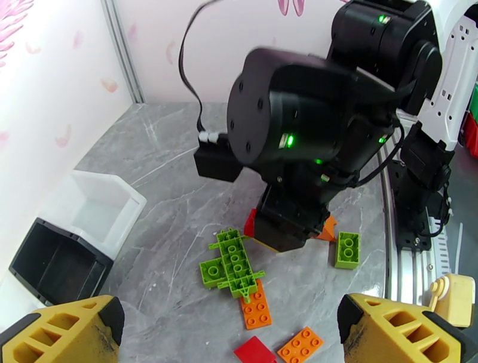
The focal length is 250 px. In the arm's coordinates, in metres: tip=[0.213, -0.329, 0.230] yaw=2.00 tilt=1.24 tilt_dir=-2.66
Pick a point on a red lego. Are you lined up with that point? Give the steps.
Red lego: at (253, 352)
Where the gripper would land if it went straight down: (257, 353)
Offset right in the image ≈ -0.004 m
Offset up in the image ≈ 0.001 m
Image right, in the arm's axes = (cos(yaw), sin(yaw)) = (cos(2.00), sin(2.00)) = (-0.416, 0.909)
Image up, in the arm's axes = (-sin(yaw), cos(yaw)) = (-0.909, -0.416)
Move = offset right × image right + offset up × image up = -0.004 × (-0.416, 0.909) + 0.001 × (-0.909, -0.416) = (0.001, -0.004) m
Goal = tip + move = (0.213, -0.329) + (0.001, -0.004) = (0.214, -0.333) m
Distance to move = √(0.001² + (-0.004)²) = 0.004 m
Lined up (within 0.02 m)? 0.004 < 0.02, so yes
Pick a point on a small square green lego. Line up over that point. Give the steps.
Small square green lego: at (347, 255)
Where the gripper would land if it went straight down: (257, 353)
Offset right in the image ≈ 0.131 m
Offset up in the image ≈ 0.121 m
Image right, in the arm's axes = (cos(yaw), sin(yaw)) = (cos(2.00), sin(2.00)) = (-0.416, 0.909)
Image up, in the arm's axes = (-sin(yaw), cos(yaw)) = (-0.909, -0.416)
Move = offset right × image right + offset up × image up = 0.131 × (-0.416, 0.909) + 0.121 × (-0.909, -0.416) = (-0.164, 0.069) m
Goal = tip + move = (0.213, -0.329) + (-0.164, 0.069) = (0.049, -0.260) m
Distance to move = √((-0.164)² + 0.069²) = 0.178 m
Already lined up (within 0.02 m)? 0.178 ≥ 0.02, so no
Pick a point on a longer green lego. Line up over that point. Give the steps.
Longer green lego: at (229, 271)
Where the gripper would land if it went straight down: (257, 353)
Offset right in the image ≈ -0.032 m
Offset up in the image ≈ 0.111 m
Image right, in the arm's axes = (cos(yaw), sin(yaw)) = (cos(2.00), sin(2.00)) = (-0.416, 0.909)
Image up, in the arm's axes = (-sin(yaw), cos(yaw)) = (-0.909, -0.416)
Move = offset right × image right + offset up × image up = -0.032 × (-0.416, 0.909) + 0.111 × (-0.909, -0.416) = (-0.088, -0.075) m
Goal = tip + move = (0.213, -0.329) + (-0.088, -0.075) = (0.125, -0.404) m
Distance to move = √((-0.088)² + (-0.075)²) = 0.116 m
Already lined up (within 0.02 m)? 0.116 ≥ 0.02, so no
